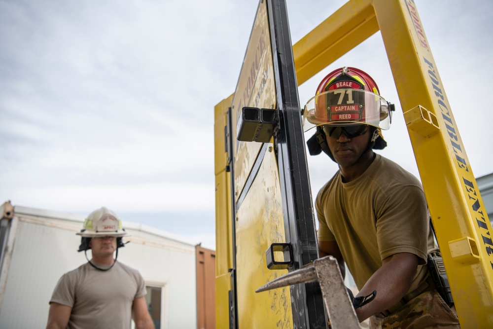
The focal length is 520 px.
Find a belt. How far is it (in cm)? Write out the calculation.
Pixel: (411, 295)
Opposite edges: (383, 315), (432, 280)
Span in the image = sqrt((432 - 383)^2 + (315 - 280)^2) = 60 px
Actual span: about 20.6 cm
Distance = focal length * actual span / span in the image = 520 * 20.6 / 60 = 178.5 cm
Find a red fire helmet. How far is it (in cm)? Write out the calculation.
Pixel: (347, 101)
Opposite edges: (307, 102), (386, 100)
Span in the image = sqrt((386 - 307)^2 + (102 - 100)^2) = 79 px
Actual span: about 26.9 cm
Distance = focal length * actual span / span in the image = 520 * 26.9 / 79 = 177.1 cm
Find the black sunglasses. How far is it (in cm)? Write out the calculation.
Pixel: (346, 129)
Opposite edges: (323, 131), (367, 129)
Span in the image = sqrt((367 - 323)^2 + (131 - 129)^2) = 44 px
Actual span: about 15.9 cm
Distance = focal length * actual span / span in the image = 520 * 15.9 / 44 = 187.9 cm
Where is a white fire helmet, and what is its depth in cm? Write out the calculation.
Pixel: (102, 224)
Opposite edges: (84, 225), (121, 224)
Span in the image = sqrt((121 - 84)^2 + (225 - 224)^2) = 37 px
Actual span: about 22.8 cm
Distance = focal length * actual span / span in the image = 520 * 22.8 / 37 = 320.4 cm
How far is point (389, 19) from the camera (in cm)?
165.9
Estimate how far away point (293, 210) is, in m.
1.320
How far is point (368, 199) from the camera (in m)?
1.810
